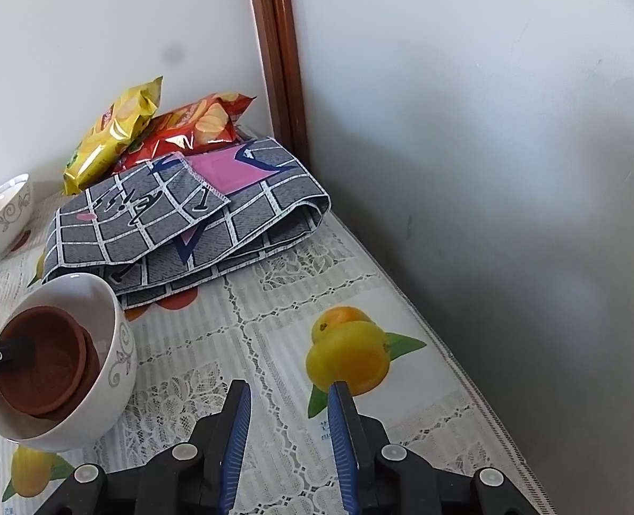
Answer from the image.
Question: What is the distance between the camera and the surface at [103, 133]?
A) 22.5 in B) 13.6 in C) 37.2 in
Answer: B

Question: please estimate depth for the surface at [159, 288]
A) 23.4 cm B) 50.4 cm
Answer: A

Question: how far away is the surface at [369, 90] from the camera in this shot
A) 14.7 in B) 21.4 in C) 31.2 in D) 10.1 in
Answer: A

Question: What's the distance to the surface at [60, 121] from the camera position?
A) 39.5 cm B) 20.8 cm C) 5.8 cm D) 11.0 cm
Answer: A

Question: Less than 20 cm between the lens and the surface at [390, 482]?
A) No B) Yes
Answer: B

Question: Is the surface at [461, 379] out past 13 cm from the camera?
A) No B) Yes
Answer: B

